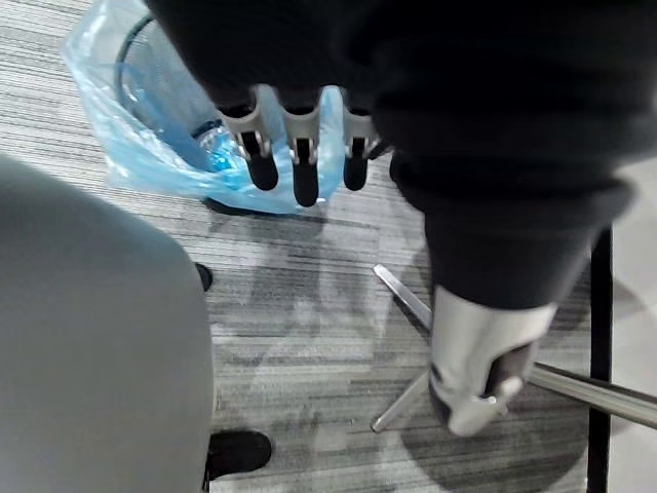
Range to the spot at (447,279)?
Looks like 63 millimetres.
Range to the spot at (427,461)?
Looks like 651 millimetres.
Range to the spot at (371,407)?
Looks like 623 millimetres.
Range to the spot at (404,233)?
Looks like 669 millimetres.
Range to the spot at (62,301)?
Looks like 120 millimetres.
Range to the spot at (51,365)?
Looks like 111 millimetres.
